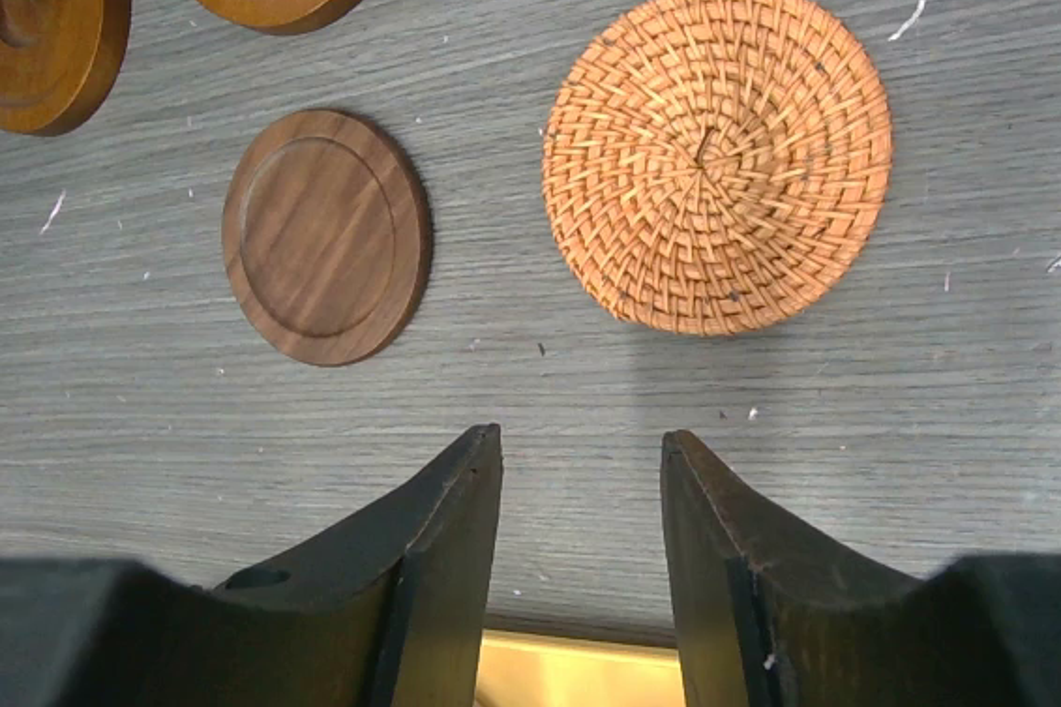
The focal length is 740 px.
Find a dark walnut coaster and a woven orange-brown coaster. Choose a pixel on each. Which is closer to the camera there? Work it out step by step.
Dark walnut coaster: pixel (327, 235), depth ~ 25.7 cm
Woven orange-brown coaster: pixel (718, 145), depth ~ 20.3 cm
Depths: 20.3 < 25.7
Answer: woven orange-brown coaster
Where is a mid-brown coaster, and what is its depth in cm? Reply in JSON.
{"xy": [64, 14], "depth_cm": 28.7}
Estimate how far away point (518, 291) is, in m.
0.238
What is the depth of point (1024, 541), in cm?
19.2
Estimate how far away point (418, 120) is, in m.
0.245
